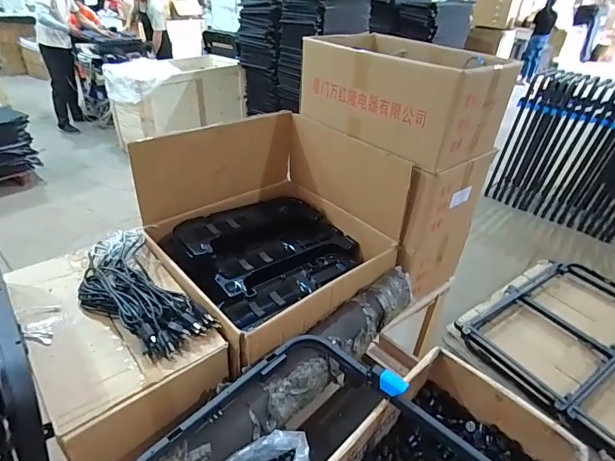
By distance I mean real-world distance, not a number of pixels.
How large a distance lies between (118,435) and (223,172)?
0.760 meters

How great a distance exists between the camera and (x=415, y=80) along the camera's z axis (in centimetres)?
98.0

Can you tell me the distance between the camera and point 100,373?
785 mm

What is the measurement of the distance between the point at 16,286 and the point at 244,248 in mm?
582

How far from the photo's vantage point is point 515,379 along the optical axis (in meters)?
1.760

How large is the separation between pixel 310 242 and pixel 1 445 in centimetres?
88.2

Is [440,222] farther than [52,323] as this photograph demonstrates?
Yes

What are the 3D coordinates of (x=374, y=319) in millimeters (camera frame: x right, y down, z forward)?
(175, 233, 1019)

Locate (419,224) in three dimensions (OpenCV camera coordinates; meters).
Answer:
(0.325, -0.017, 1.119)

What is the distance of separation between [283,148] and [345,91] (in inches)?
13.18

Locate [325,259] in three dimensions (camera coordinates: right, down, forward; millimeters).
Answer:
(57, 93, 1229)

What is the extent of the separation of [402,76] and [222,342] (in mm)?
792

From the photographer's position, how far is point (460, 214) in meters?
1.270

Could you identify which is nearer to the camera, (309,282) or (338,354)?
(338,354)

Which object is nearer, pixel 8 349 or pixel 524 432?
pixel 8 349

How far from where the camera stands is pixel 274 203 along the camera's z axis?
1337 millimetres

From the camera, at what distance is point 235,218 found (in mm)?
1237

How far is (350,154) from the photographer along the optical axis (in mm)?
1210

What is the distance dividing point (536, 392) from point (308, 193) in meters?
1.325

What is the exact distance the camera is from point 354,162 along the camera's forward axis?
1.211 meters

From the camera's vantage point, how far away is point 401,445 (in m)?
0.892

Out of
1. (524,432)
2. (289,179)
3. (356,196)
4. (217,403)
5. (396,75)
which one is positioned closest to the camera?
(217,403)

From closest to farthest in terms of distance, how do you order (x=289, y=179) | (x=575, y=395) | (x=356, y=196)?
1. (x=356, y=196)
2. (x=289, y=179)
3. (x=575, y=395)
